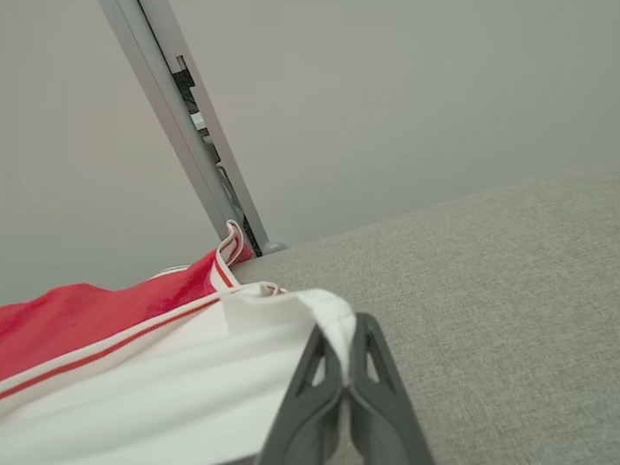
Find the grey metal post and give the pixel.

column 165, row 90

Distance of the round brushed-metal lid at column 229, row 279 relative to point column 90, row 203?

No round brushed-metal lid in view, so I can't say.

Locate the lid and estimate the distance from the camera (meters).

I can't spot any lid.

